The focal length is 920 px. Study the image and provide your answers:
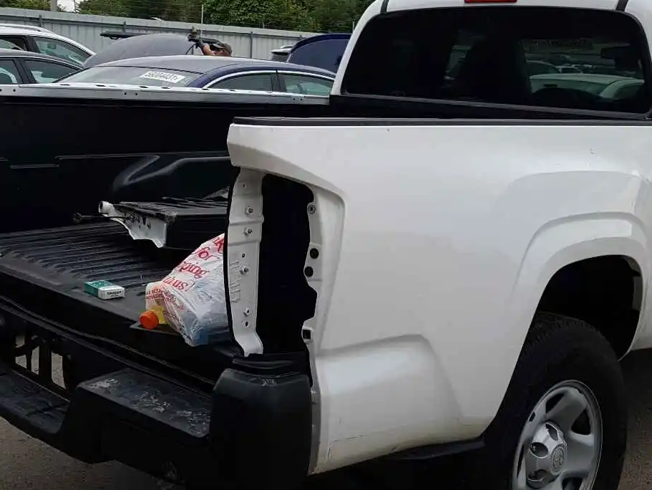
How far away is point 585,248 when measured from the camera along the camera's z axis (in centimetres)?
279

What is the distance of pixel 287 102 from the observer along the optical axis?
14.9ft

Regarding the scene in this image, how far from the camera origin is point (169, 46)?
10.7 m

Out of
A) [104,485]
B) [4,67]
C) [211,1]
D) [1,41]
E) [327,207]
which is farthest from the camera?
[211,1]

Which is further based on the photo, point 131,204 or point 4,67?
point 4,67

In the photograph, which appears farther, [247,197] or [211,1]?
[211,1]

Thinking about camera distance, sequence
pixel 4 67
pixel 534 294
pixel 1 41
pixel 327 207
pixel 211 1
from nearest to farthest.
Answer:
1. pixel 327 207
2. pixel 534 294
3. pixel 4 67
4. pixel 1 41
5. pixel 211 1

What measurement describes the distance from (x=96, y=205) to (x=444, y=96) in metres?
1.65

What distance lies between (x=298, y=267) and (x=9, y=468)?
7.14 ft

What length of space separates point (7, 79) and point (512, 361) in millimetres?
6596

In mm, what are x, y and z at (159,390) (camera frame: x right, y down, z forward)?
(-434, 380, 2409)

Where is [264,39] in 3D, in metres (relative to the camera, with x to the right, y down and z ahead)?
(-1.91, -6.38, 28.28)

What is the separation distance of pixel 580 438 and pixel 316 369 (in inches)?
49.0

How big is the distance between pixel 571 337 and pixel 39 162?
212cm

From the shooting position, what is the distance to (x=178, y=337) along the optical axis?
8.02 feet

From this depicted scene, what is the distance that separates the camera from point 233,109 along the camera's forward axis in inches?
169

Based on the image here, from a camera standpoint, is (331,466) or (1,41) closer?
(331,466)

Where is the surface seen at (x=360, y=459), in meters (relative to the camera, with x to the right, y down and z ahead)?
(0.08, 0.53, 2.27)

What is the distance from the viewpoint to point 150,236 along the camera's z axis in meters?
3.41

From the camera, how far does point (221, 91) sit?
4.27 m

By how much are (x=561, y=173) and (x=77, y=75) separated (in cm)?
620

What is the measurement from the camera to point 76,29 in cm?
2388

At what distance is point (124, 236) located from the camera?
3.64 meters
